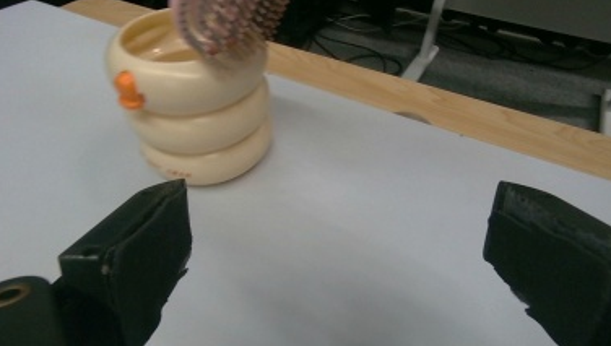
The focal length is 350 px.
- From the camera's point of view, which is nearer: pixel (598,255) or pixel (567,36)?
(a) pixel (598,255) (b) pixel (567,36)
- (a)
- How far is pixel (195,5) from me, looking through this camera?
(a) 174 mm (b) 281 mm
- (a)
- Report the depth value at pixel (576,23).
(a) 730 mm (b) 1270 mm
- (b)
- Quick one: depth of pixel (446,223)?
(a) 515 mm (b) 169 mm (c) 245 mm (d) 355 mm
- (c)
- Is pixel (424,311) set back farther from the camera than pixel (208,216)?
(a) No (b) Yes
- (a)
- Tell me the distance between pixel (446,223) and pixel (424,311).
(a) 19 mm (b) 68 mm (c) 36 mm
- (b)
